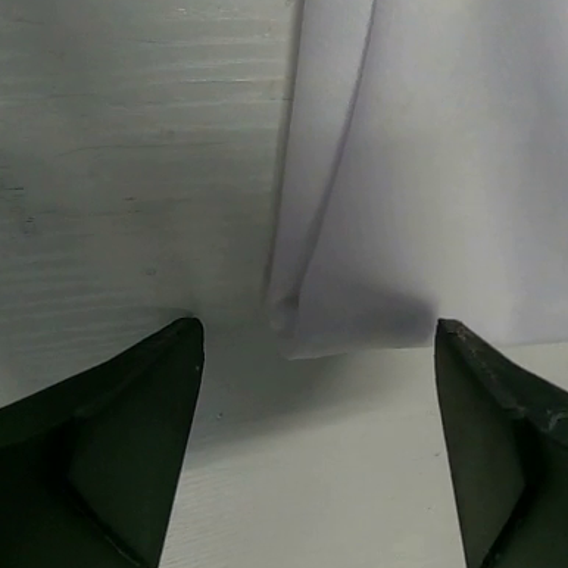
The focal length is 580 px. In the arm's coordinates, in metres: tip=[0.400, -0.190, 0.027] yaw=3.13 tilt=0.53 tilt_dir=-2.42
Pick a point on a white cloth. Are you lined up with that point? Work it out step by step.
White cloth: pixel (555, 136)
Spot straight below the gripper: (300, 307)
Gap right in the picture ≈ 0.077 m
Gap up in the picture ≈ 0.039 m
Picture right, in the arm's axes = (cos(yaw), sin(yaw)) = (cos(3.13), sin(3.13)) = (-1.000, 0.012)
Picture up, in the arm's axes = (-sin(yaw), cos(yaw)) = (-0.012, -1.000)
Move = gap right × picture right + gap up × picture up = 0.077 × (-1.000, 0.012) + 0.039 × (-0.012, -1.000) = (-0.077, -0.038) m
Goal = tip + move = (0.400, -0.190) + (-0.077, -0.038) = (0.323, -0.228) m
Length of the move = √((-0.077)² + (-0.038)²) = 0.086 m
Lined up (within 0.02 m)? 0.086 ≥ 0.02, so no
